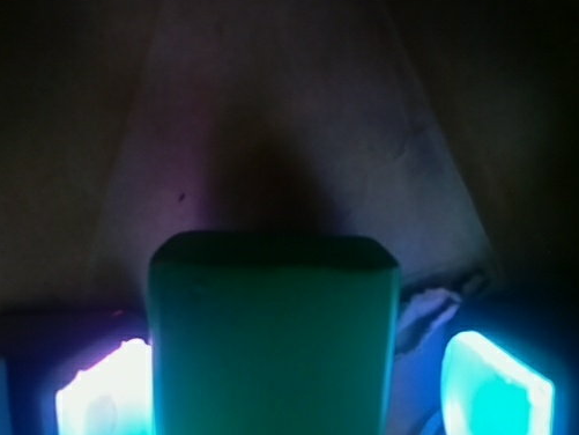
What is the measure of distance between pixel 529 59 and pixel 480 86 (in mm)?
11

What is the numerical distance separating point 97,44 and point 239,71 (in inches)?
1.10

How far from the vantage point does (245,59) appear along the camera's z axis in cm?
7.1

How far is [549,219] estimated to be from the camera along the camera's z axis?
0.073 metres

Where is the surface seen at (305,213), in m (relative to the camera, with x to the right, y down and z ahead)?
(0.003, -0.001, 0.075)

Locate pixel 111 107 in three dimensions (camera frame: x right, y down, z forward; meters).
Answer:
(-0.034, -0.021, 0.072)

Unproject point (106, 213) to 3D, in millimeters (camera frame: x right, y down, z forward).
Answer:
(-35, -1, 73)

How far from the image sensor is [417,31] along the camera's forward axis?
0.071 meters

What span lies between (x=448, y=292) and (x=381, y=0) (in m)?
0.060

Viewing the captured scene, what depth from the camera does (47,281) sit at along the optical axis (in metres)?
0.074

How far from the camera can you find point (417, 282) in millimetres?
78

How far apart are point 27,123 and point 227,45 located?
0.042 m

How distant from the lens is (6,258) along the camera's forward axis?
7.3 centimetres

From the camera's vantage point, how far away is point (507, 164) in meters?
0.073

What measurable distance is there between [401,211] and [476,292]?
0.92 inches

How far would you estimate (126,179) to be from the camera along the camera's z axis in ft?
0.240

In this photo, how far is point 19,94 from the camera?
0.230 ft

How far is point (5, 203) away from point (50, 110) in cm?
2.0
